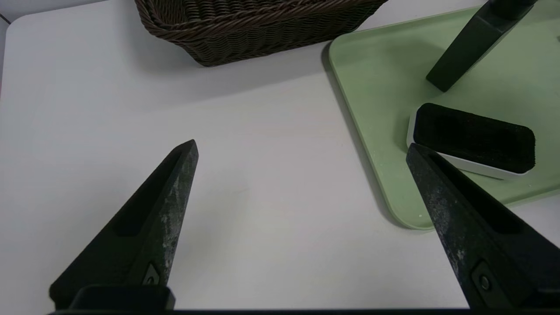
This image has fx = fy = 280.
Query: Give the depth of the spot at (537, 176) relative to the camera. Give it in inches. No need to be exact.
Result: Somewhere near 13 inches.
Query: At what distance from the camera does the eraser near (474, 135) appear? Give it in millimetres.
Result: Around 302 millimetres.
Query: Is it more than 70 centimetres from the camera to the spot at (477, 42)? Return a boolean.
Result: False
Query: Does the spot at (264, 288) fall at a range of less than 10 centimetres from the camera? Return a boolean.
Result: False
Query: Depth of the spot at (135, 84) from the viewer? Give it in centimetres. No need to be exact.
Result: Roughly 37 centimetres from the viewpoint.
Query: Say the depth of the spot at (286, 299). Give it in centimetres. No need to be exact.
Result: The camera is 28 centimetres from the spot at (286, 299).
